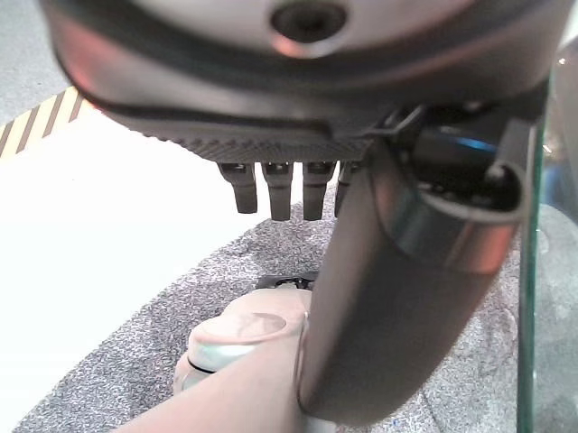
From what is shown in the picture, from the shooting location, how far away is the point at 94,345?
45.0cm

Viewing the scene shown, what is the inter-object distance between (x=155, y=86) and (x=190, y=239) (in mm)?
489

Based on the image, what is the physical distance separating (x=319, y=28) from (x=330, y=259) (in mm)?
46

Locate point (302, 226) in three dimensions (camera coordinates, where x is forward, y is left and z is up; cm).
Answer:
(51.8, 0.1, 0.2)

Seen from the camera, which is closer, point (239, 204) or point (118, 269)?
point (239, 204)

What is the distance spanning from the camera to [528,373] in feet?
0.570

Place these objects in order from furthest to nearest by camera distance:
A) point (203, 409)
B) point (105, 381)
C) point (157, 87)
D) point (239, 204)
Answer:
point (105, 381)
point (239, 204)
point (203, 409)
point (157, 87)

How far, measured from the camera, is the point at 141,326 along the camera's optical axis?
46.2 centimetres

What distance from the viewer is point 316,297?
74 millimetres

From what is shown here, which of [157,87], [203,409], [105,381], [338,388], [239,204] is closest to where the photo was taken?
[157,87]

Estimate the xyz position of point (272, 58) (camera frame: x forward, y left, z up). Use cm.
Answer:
(4.6, 0.5, 2.8)

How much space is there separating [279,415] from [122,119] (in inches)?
4.06

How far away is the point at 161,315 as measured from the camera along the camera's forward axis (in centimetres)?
47.1

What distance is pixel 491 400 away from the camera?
483 mm

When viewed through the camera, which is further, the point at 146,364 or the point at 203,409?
the point at 146,364

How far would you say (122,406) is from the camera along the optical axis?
43.7cm

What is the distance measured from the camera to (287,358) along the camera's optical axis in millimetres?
127

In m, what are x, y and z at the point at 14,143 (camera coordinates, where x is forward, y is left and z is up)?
(0.516, 0.549, 0.162)

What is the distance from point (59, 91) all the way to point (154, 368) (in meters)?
0.571

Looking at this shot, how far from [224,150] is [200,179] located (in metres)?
0.484

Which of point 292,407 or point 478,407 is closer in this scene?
point 292,407

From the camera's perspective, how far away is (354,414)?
0.254ft

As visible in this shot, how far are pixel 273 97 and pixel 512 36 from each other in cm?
3.9
